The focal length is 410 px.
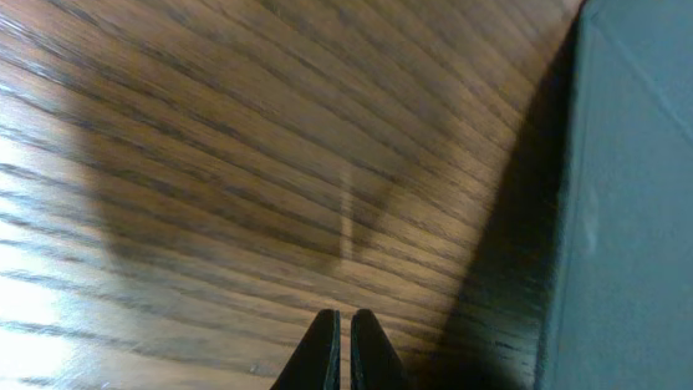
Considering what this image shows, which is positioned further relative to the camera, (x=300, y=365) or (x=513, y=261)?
(x=513, y=261)

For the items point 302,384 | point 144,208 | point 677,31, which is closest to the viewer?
point 302,384

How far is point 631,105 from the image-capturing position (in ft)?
0.438

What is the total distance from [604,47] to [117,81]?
0.131m

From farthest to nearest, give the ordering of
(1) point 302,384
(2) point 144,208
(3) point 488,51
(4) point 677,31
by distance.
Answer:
(4) point 677,31 → (3) point 488,51 → (2) point 144,208 → (1) point 302,384

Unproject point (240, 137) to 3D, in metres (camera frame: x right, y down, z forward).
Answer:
(-0.022, -0.012, 0.085)

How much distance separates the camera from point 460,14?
0.096 m

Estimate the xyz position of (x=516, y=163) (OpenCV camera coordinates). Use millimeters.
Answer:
(54, -10, 127)

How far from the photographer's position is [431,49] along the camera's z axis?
9.6cm

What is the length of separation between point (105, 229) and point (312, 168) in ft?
0.148

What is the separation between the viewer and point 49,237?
0.076 meters

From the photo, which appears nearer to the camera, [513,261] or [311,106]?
[311,106]

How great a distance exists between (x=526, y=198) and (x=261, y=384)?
0.337 ft

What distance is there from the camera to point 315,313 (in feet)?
0.378

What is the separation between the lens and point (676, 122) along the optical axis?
0.148m

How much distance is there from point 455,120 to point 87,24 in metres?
0.085

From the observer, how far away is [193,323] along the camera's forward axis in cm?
9.9

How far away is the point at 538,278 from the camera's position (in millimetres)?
162

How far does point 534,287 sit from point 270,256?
11.6cm

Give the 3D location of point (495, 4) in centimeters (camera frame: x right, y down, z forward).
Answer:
(3.7, -4.7, 9.9)

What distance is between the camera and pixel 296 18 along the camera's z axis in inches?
3.12

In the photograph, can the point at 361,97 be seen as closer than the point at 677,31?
Yes
